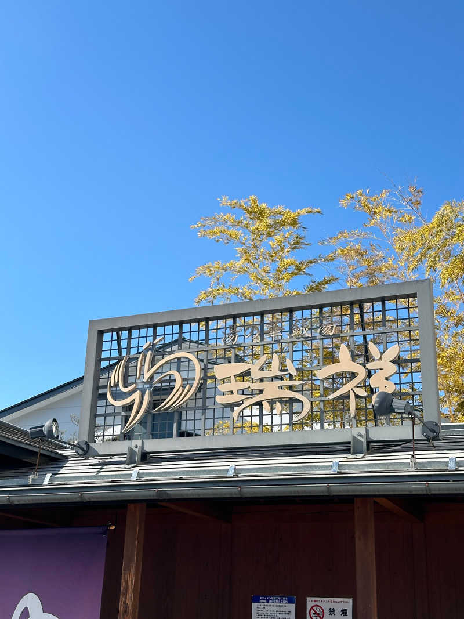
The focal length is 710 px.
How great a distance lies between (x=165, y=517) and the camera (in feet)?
29.1

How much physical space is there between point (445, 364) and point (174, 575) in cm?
929

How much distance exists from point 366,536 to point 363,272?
1277cm

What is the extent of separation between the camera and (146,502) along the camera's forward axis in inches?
272

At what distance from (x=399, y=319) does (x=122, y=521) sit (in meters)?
4.27

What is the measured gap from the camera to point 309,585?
25.8ft

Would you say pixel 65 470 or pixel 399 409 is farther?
pixel 65 470

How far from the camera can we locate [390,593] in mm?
7496

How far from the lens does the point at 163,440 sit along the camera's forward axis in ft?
29.2

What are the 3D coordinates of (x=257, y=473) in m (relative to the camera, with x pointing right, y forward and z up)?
(0.25, 6.85, -1.58)

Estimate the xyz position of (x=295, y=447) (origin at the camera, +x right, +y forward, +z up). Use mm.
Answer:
(754, 8422, -1639)

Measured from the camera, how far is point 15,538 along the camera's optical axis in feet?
28.3

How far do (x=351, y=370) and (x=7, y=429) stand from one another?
14.4 ft

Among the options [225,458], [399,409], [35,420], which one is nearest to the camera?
[399,409]

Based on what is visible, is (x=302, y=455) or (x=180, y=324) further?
(x=180, y=324)

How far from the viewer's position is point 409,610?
735 centimetres

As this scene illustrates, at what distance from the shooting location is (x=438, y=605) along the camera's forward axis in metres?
7.23

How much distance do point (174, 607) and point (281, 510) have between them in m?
1.75

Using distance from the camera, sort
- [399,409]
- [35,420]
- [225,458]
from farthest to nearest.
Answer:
[35,420] → [225,458] → [399,409]

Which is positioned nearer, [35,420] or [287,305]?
[287,305]

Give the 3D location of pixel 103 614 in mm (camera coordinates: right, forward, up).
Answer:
(-1572, 8680, -3734)

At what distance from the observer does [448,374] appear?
15992 mm

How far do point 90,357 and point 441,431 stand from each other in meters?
4.84
